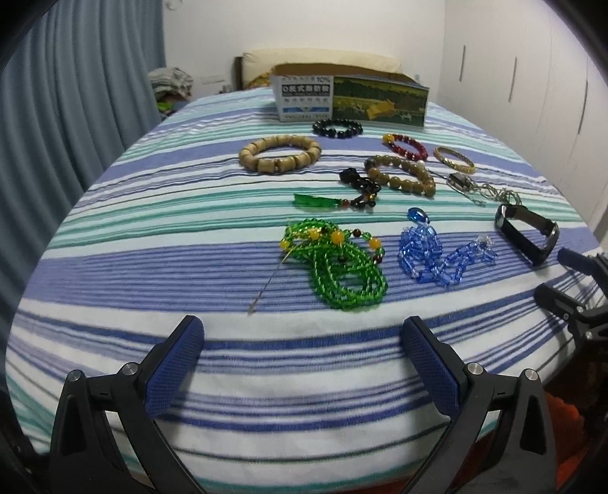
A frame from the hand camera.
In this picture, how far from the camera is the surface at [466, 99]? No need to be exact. 165 centimetres
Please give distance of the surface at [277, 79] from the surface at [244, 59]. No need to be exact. 219 centimetres
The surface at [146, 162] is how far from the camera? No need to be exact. 26 centimetres
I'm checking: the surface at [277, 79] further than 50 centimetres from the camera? No
